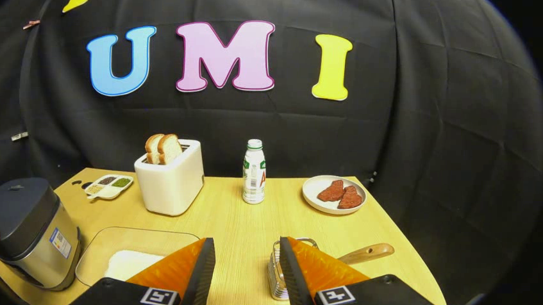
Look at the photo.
Query: Which is the more distant of the small bottle seen at <253, 171> and the plate seen at <316, 189>?
[A] the small bottle
[B] the plate
Result: [B]
Query: Estimate the true distance between the wooden spoon seen at <367, 251> and the plate seen at <316, 189>.
[A] 70.8 centimeters
[B] 160.3 centimeters
[C] 47.0 centimeters
[D] 106.5 centimeters
Result: [C]
Query: What distance separates the toaster seen at <170, 183> from the spot at pixel <384, 138>?
[A] 98.4 centimeters
[B] 149.4 centimeters
[C] 226.8 centimeters
[D] 344.4 centimeters
Result: [A]
Query: If you stretched a string from the spot at pixel <144, 273> straight to the small bottle seen at <253, 171>, how long would it be?
[A] 48.0 centimeters
[B] 24.2 centimeters
[C] 95.3 centimeters
Result: [A]
Query: Does the camera see the wooden spoon seen at <367, 251> at a greater distance than the spot at pixel <144, 273>?
[A] No
[B] Yes
Result: [B]
